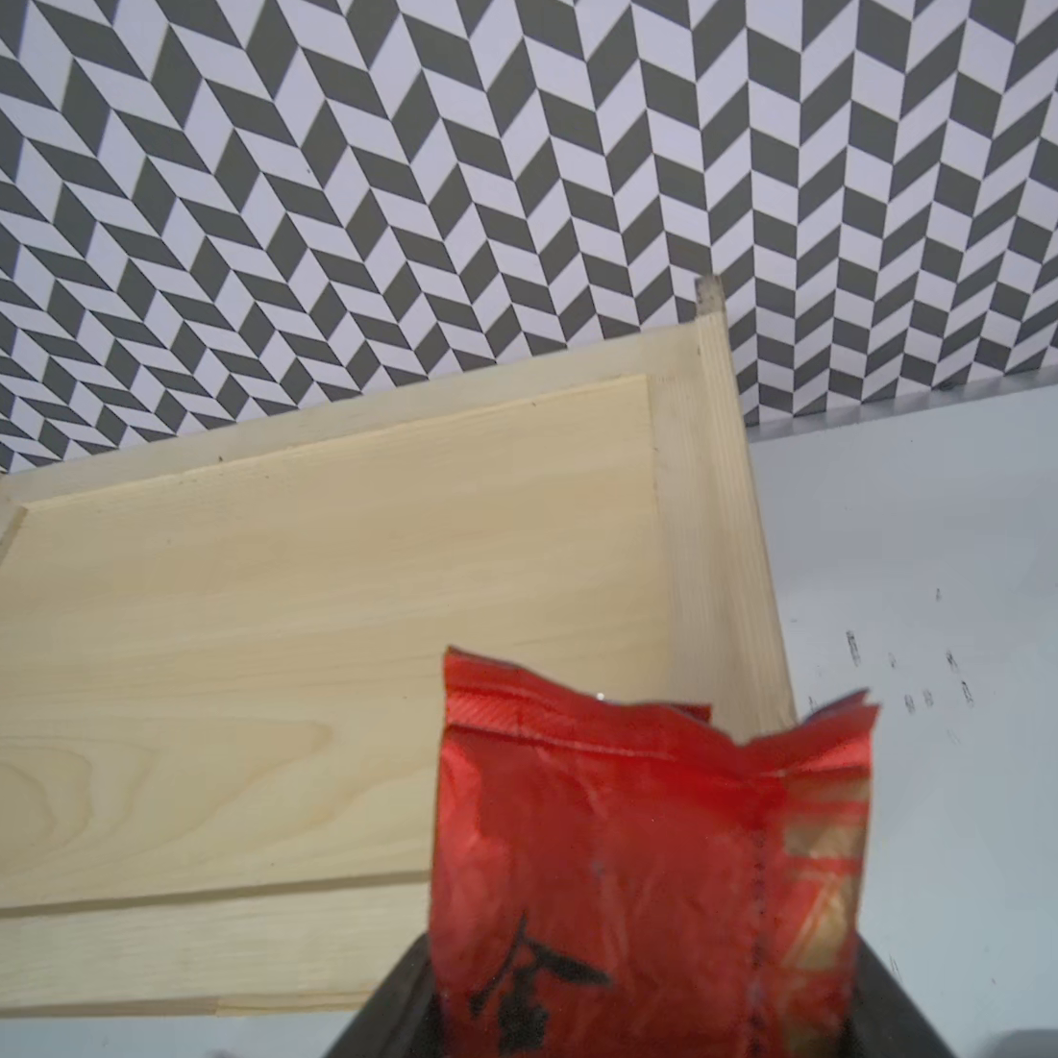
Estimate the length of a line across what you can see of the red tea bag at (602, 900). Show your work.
Actual size ≈ 4.5 cm
Edge pixels: (431, 887), (857, 920)
Apparent size = √((857 - 431)² + (920 - 887)²) = 427 px
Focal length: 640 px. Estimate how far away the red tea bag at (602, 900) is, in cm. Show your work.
Depth = focal length · actual size / apparent size = 640 · 4.5 / 427 = 6.7 cm
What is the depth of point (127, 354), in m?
0.423
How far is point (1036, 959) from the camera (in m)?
0.292
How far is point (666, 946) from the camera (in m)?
0.067
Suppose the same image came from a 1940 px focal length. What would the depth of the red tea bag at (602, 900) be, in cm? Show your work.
Depth = focal length · actual size / apparent size = 1940 · 4.5 / 427 = 20.4 cm
